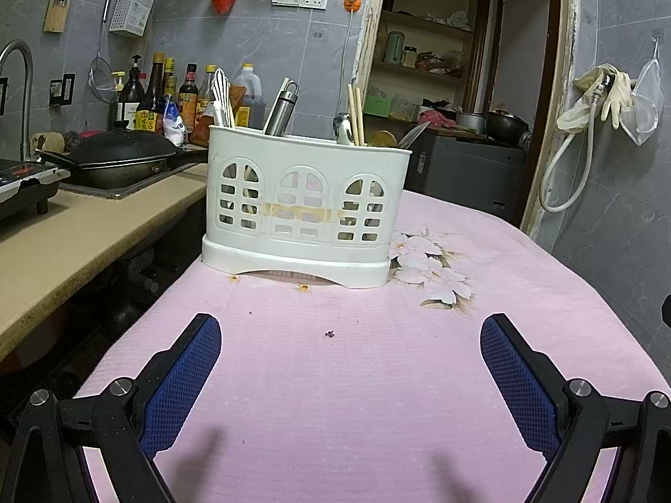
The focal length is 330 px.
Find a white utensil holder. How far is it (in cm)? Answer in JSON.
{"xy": [311, 206], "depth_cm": 27.3}
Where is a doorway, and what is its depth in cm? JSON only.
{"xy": [469, 27], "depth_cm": 192.3}
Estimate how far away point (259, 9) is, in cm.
84.5
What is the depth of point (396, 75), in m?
2.14
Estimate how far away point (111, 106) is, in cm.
75.9
